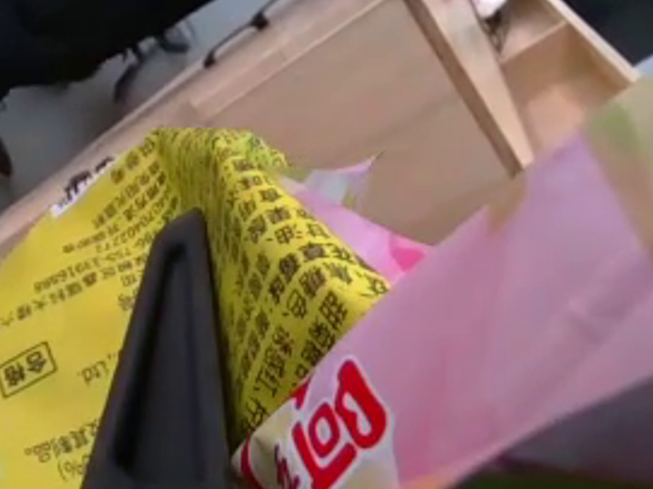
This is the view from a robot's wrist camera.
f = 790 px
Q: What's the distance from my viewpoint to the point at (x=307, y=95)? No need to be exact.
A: Approx. 88 centimeters
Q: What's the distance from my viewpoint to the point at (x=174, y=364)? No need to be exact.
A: Approx. 9 centimeters
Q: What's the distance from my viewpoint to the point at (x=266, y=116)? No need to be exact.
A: Approx. 89 centimeters
